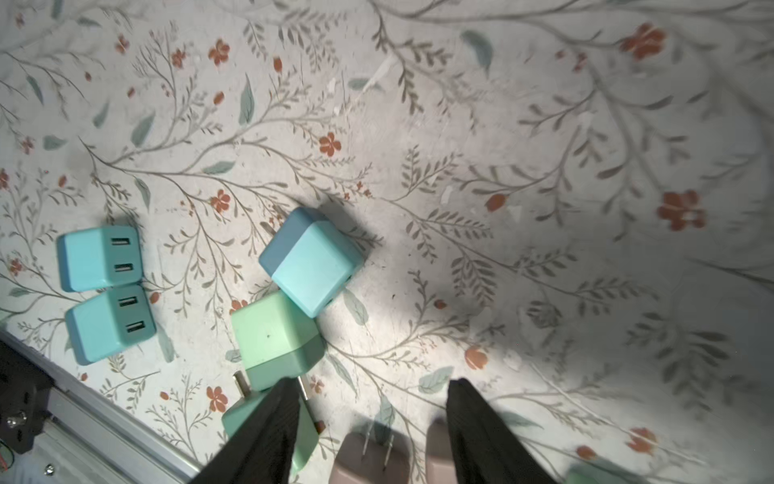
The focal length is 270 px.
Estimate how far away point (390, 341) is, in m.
0.164
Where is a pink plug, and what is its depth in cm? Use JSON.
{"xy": [369, 456], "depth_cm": 15.6}
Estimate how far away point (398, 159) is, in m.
0.160
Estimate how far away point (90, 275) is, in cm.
19.0
